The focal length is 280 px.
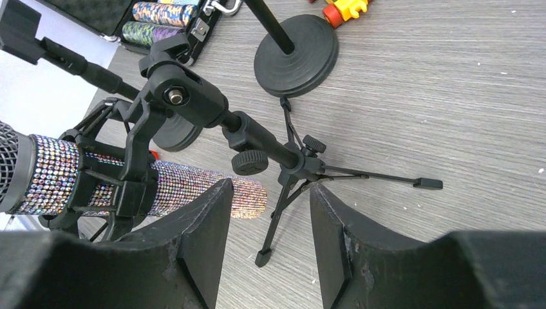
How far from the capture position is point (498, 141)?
0.761 ft

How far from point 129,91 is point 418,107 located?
33.6 cm

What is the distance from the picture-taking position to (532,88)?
0.760ft

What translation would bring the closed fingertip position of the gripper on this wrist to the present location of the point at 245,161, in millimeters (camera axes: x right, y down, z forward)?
(-17, -12, 42)

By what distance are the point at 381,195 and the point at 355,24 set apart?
206 millimetres

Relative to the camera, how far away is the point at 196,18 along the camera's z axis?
42.9 cm

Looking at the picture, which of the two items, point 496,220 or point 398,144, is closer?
point 496,220

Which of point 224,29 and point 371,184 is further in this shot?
point 224,29

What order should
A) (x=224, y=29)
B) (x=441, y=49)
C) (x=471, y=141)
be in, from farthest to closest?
(x=224, y=29), (x=441, y=49), (x=471, y=141)

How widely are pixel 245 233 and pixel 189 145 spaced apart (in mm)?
163

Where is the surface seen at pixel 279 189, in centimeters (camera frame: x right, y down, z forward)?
(0.6, 3.9, 31.7)

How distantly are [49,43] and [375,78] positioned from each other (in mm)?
337

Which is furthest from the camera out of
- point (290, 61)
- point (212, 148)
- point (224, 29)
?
point (224, 29)

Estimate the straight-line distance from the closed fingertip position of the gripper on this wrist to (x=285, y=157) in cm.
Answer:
8.8

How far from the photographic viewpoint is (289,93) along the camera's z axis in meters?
0.34

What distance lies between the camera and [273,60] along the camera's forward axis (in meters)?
0.35

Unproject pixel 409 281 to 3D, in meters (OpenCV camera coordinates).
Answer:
(0.022, 0.021, 0.045)

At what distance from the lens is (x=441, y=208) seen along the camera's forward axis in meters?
0.24

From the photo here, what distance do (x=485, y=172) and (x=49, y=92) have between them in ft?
2.49

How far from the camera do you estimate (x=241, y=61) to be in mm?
408

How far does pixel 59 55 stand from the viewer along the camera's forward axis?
11.15 inches

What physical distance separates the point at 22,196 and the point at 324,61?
0.29m

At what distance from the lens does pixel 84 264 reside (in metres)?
0.04

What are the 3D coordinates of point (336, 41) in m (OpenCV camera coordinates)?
(0.073, -0.134, 0.326)

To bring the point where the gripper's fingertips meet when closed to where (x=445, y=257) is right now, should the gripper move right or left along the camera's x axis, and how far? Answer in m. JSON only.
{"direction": "right", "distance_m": 0.025}

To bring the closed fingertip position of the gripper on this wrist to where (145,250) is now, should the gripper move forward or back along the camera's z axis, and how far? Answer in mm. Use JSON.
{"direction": "back", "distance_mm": 97}

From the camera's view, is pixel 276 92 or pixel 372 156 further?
pixel 276 92
